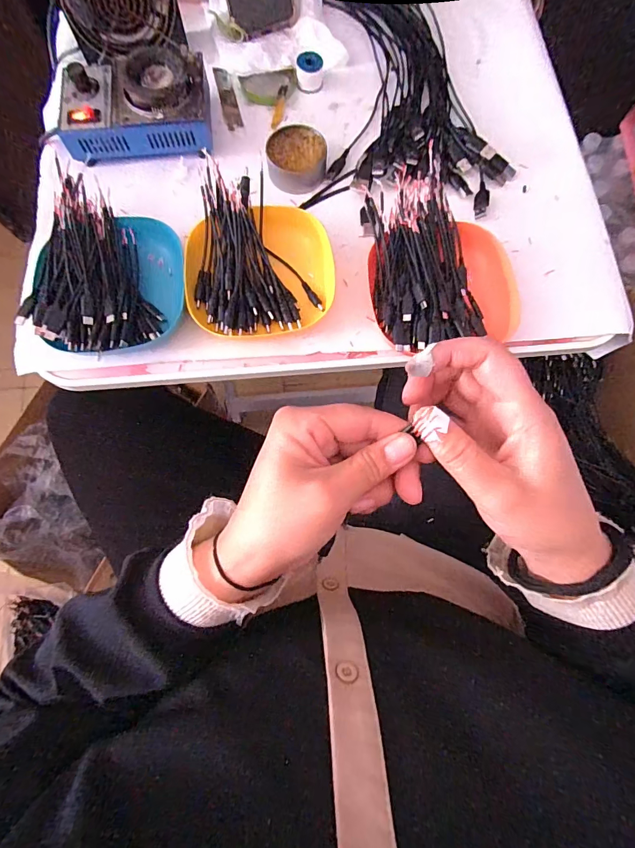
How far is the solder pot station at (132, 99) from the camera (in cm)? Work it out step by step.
Edge pixels: (59, 106), (210, 106)
Physical size ≈ 16.2 cm
Apparent size = 210 - 59 = 151 px
Focal length ≈ 400 px
Depth = focal length · physical size / apparent size = 400 · 16.2 / 151 = 42.9 cm
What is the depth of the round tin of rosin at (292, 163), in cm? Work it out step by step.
Edge pixels: (296, 124), (296, 195)
Physical size ≈ 7.7 cm
Apparent size = 195 - 124 = 71 px
Depth = focal length · physical size / apparent size = 400 · 7.7 / 71 = 43.4 cm
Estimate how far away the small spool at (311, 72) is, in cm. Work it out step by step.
Edge pixels: (310, 51), (308, 93)
Physical size ≈ 4.9 cm
Apparent size = √((310 - 308)² + (93 - 51)²) = 42 px
Depth = focal length · physical size / apparent size = 400 · 4.9 / 42 = 46.7 cm
